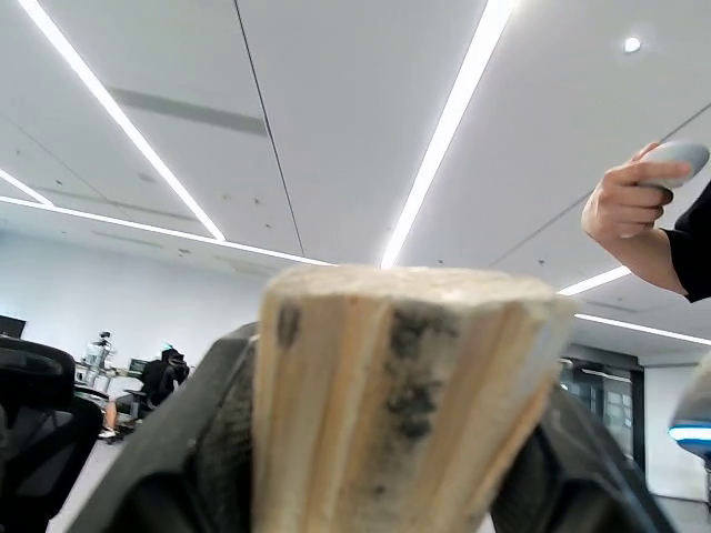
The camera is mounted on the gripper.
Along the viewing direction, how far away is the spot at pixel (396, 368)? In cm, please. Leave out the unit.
5.6

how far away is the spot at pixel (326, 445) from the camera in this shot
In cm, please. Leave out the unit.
6.2

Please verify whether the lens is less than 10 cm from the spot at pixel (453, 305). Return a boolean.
True

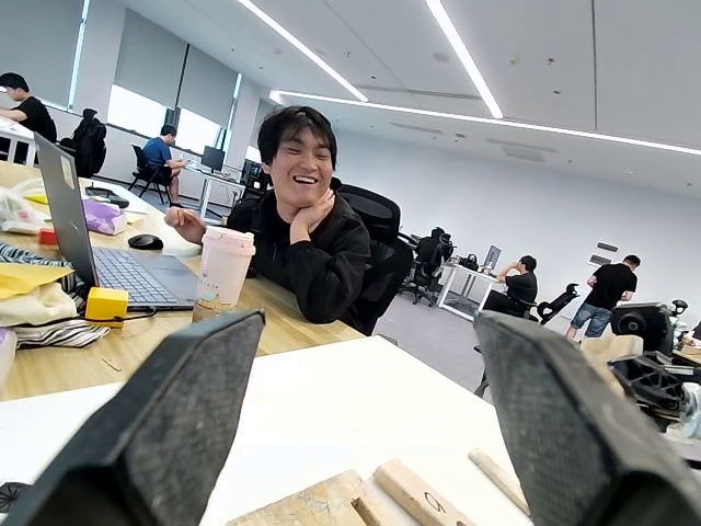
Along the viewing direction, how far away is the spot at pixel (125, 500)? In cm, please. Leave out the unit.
4.7

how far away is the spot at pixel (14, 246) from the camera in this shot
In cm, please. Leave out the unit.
61.9

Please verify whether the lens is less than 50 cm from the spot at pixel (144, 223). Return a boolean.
False

